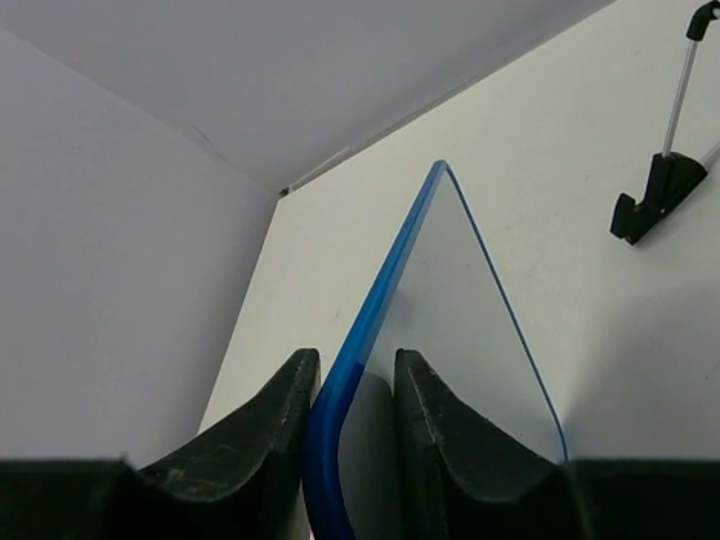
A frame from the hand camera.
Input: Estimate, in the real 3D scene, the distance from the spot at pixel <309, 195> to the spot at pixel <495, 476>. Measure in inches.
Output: Roughly 36.6in in a straight line.
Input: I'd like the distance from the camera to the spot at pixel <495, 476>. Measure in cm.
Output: Its depth is about 7.1cm.
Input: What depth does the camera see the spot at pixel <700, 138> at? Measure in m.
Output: Depth: 0.444m.
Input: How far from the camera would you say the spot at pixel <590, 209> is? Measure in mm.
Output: Roughly 496mm.
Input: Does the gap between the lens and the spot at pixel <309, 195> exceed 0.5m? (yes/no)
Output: Yes.
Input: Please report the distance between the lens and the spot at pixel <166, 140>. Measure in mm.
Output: 1012mm from the camera.
